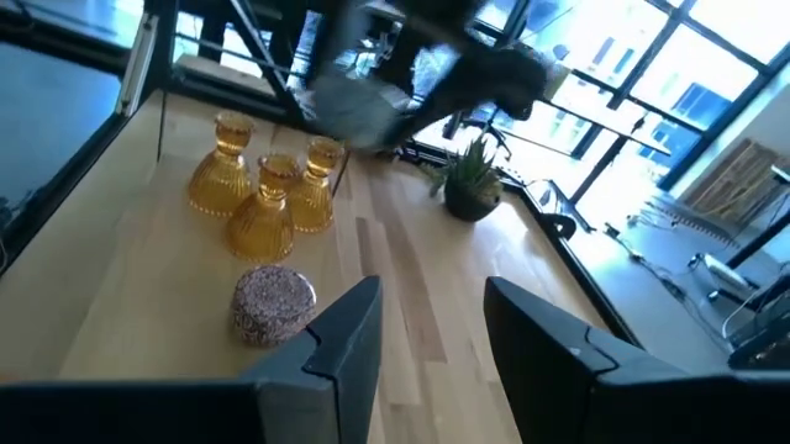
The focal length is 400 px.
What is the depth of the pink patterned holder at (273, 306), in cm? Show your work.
True span ≈ 6.1 cm
Opposite edges: (231, 306), (314, 306)
Span in pixels = 314 - 231 = 83 px
Depth = focal length * true span / span in pixels = 400 * 6.1 / 83 = 29.4 cm
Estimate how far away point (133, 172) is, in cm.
46.8
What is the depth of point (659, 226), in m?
4.152
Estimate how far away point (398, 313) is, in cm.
46.8
